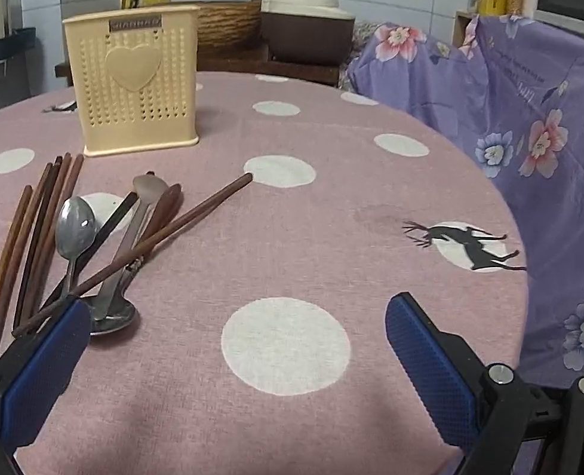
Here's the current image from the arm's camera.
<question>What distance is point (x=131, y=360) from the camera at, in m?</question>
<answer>0.176 metres</answer>
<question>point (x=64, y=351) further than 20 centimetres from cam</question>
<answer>no</answer>
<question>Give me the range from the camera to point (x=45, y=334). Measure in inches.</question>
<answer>3.0 inches</answer>
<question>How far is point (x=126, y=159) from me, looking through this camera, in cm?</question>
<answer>35.5 centimetres</answer>
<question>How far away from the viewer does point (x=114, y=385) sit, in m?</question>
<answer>0.161 metres</answer>
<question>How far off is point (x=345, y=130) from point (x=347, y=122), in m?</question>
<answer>0.032 metres</answer>
